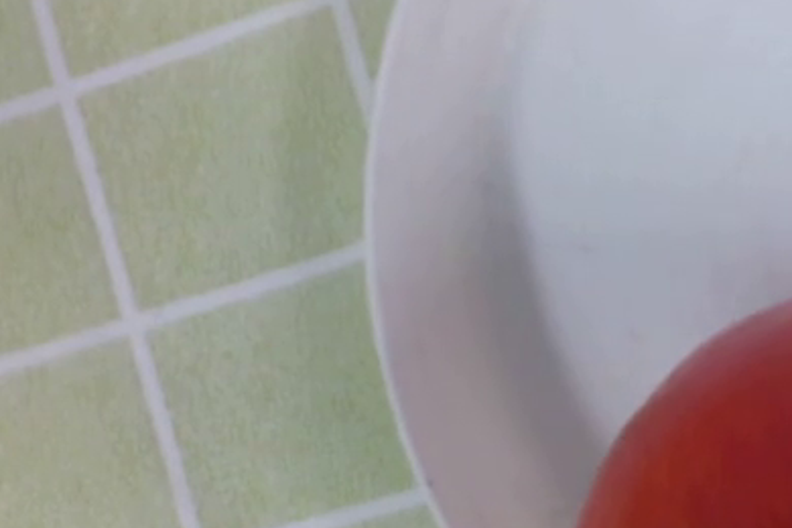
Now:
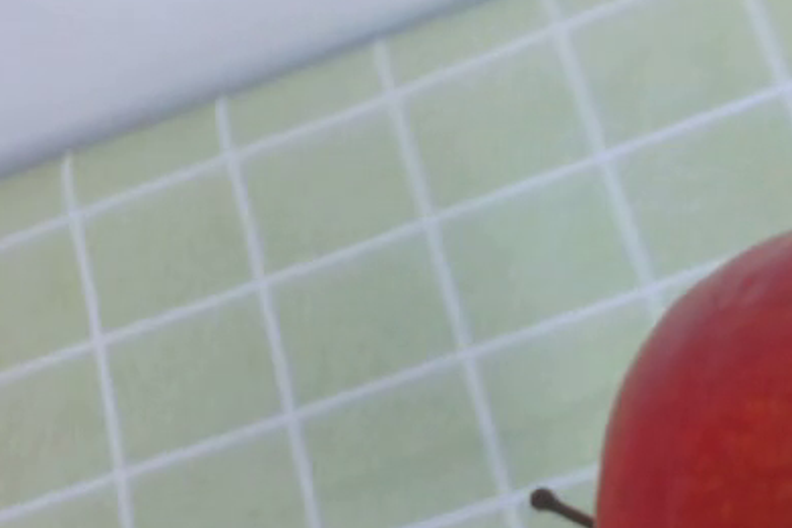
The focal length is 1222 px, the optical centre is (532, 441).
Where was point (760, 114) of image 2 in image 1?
out of view
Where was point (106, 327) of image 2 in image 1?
out of view
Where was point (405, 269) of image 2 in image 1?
out of view
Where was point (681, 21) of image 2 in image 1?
out of view
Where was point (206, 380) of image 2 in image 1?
out of view
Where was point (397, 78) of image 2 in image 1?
out of view
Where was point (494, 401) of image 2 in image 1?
out of view
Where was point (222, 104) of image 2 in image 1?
out of view
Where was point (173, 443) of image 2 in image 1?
out of view
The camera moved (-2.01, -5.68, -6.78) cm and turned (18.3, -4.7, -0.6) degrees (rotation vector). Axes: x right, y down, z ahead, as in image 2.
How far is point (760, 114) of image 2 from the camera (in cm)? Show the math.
In image 1: out of view, so can't triangulate
Depth by eye ≈ 31.7 cm
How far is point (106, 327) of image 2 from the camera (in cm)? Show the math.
In image 1: out of view, so can't triangulate
Depth by eye ≈ 35.4 cm
